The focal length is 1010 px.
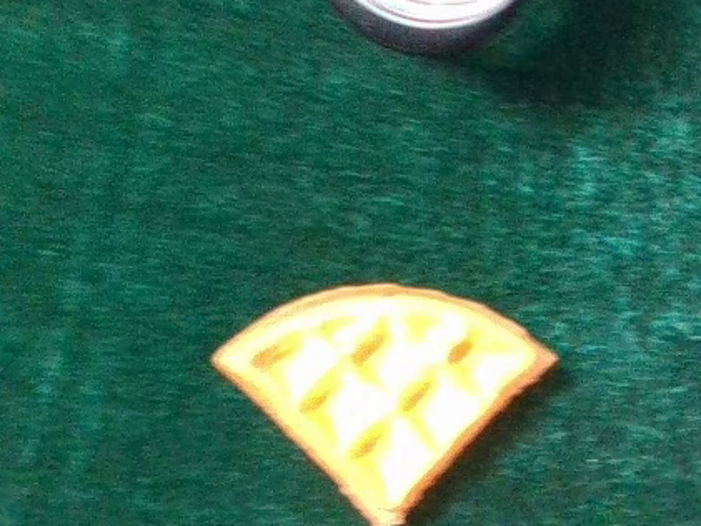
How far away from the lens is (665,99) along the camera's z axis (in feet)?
1.300

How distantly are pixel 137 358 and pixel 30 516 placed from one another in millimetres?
68

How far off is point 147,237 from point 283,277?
54 millimetres

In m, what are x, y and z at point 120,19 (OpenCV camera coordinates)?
(-0.087, -0.093, 0.384)

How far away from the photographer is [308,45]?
38.8 cm

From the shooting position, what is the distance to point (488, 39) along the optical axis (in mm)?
391

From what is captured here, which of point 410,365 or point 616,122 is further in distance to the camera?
point 616,122

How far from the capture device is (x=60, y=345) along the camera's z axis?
37.7cm

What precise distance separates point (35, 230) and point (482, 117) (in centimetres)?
17.5

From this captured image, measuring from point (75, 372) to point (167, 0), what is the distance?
0.474ft

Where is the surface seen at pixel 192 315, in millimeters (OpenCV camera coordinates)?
(-59, 20, 380)

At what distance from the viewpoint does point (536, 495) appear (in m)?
0.385

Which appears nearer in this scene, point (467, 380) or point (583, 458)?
point (467, 380)

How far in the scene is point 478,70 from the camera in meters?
0.392

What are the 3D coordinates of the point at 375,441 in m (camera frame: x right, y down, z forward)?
(0.009, 0.062, 0.351)

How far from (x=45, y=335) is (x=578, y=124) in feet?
0.714

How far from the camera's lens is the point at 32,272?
377 millimetres

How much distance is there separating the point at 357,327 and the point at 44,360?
0.391 ft

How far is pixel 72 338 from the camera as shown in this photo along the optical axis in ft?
1.237

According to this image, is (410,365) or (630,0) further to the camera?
(630,0)

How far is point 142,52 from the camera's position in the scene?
38.4 cm
